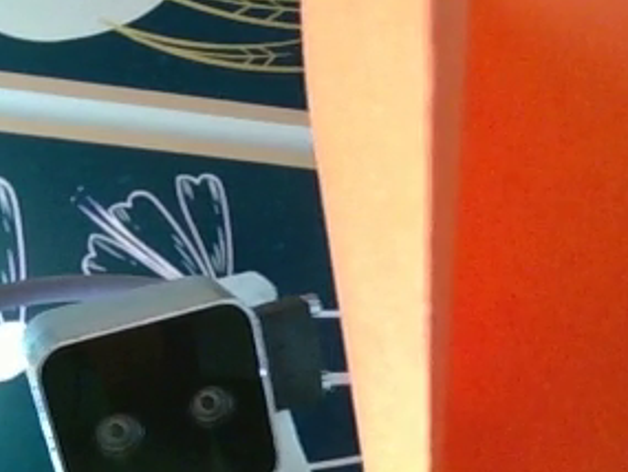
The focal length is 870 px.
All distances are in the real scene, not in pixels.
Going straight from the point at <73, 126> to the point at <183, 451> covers 546 mm.
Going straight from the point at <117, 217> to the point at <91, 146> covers 56 mm.
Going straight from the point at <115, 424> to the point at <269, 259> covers 527 mm.
